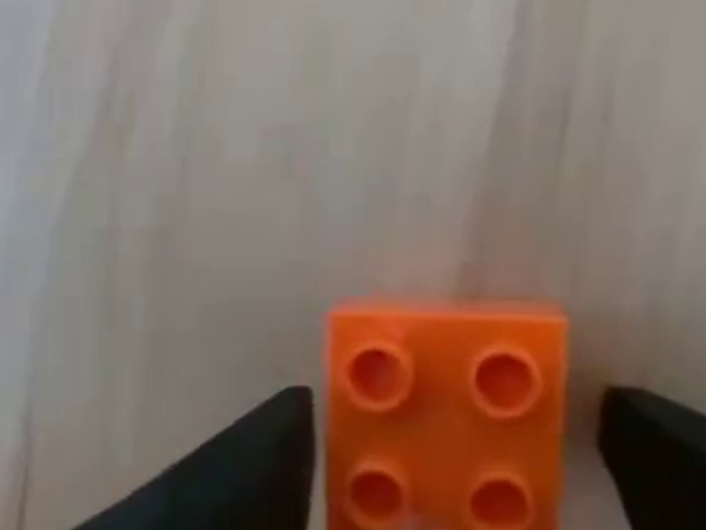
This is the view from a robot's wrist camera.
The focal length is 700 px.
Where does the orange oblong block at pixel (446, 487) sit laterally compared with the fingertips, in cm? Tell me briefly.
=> About 0.5 centimeters to the left, I think.
